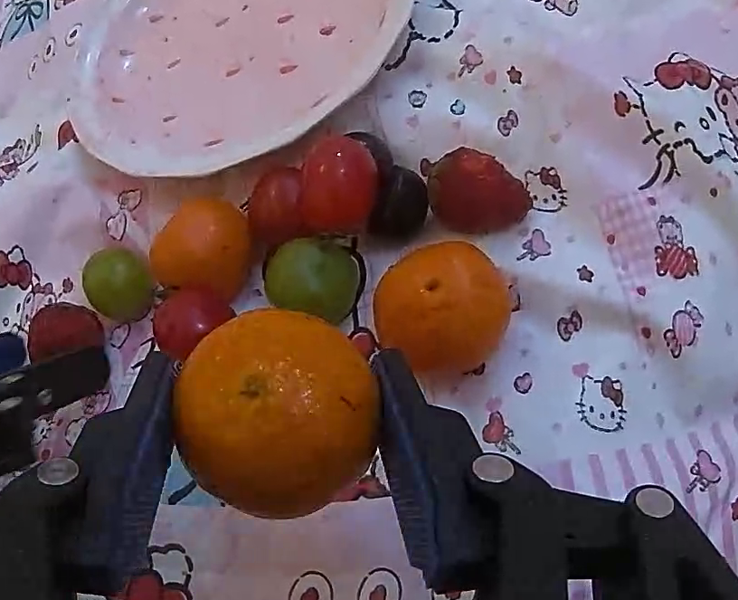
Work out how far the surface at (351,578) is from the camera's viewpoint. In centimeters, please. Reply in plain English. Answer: Relative to the camera, the surface at (351,578) sits at a depth of 16.2 centimeters.
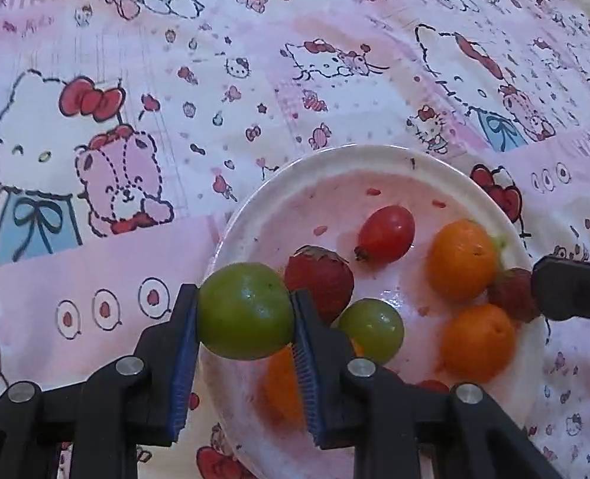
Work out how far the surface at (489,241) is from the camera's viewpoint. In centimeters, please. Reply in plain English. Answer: Relative to the camera, the surface at (489,241) sits at a depth of 18.5 centimeters.
